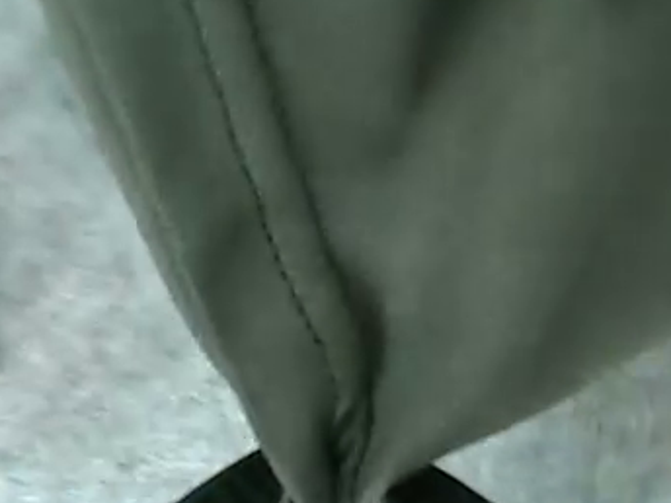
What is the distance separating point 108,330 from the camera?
6.31 inches

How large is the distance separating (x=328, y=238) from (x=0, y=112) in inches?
2.03

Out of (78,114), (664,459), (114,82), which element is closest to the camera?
(114,82)

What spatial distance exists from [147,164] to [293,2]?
29 millimetres

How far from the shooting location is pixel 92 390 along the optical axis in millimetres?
169

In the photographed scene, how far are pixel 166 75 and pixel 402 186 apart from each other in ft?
0.13

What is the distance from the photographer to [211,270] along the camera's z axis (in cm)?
13.3

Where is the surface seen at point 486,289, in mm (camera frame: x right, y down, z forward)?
(24, 6, 139)

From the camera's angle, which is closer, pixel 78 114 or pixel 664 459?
pixel 78 114

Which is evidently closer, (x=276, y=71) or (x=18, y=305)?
(x=276, y=71)

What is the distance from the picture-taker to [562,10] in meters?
0.12

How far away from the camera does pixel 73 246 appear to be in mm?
150

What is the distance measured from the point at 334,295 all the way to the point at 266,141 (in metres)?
0.03

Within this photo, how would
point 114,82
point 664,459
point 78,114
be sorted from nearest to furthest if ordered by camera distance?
point 114,82 → point 78,114 → point 664,459

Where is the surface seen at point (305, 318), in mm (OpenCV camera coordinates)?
(-5, 11, 139)

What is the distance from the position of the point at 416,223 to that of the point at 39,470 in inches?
3.82

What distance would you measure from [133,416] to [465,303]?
73 mm

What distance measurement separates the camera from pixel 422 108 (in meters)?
0.13

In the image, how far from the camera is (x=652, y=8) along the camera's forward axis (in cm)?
12.6

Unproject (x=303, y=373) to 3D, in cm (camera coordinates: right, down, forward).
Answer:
(-0.5, 1.9, 13.9)

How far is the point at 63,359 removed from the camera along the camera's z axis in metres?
0.16

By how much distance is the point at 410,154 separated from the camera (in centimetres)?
13.4

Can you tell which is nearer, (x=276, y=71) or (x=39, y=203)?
(x=276, y=71)
